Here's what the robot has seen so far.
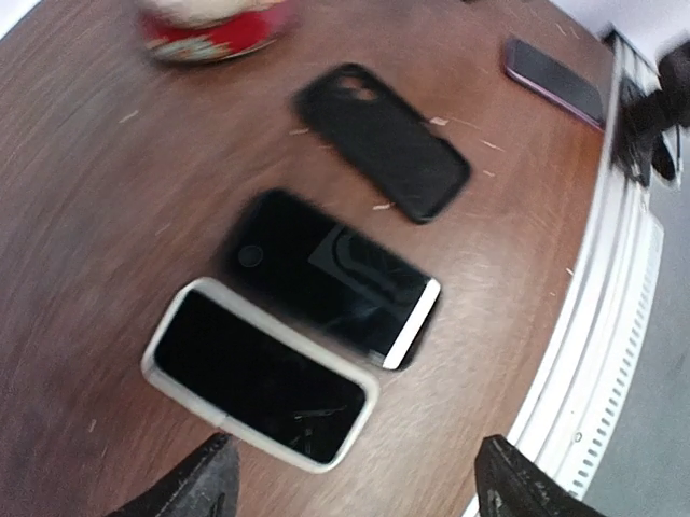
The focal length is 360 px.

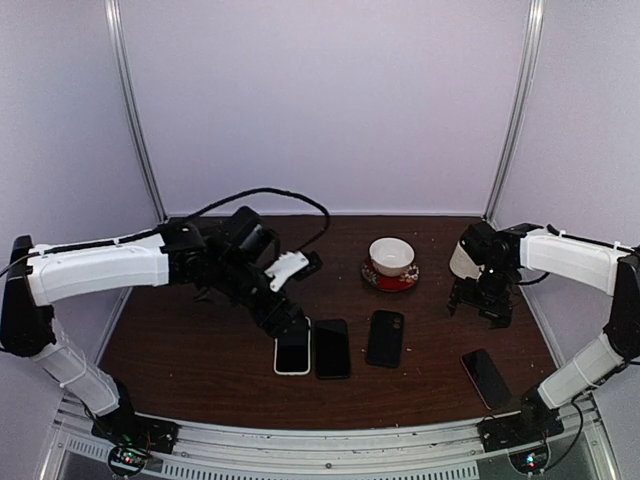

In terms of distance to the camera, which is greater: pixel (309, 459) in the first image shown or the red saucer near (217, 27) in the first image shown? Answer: the red saucer near (217, 27) in the first image shown
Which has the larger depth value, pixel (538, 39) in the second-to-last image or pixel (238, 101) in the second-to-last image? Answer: pixel (538, 39) in the second-to-last image
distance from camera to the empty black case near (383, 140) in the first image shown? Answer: ~28 cm
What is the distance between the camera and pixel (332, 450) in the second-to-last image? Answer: ~23 cm
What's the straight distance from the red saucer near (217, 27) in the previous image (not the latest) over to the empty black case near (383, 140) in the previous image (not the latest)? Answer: ~19 cm
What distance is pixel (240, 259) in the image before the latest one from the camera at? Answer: ~24 cm
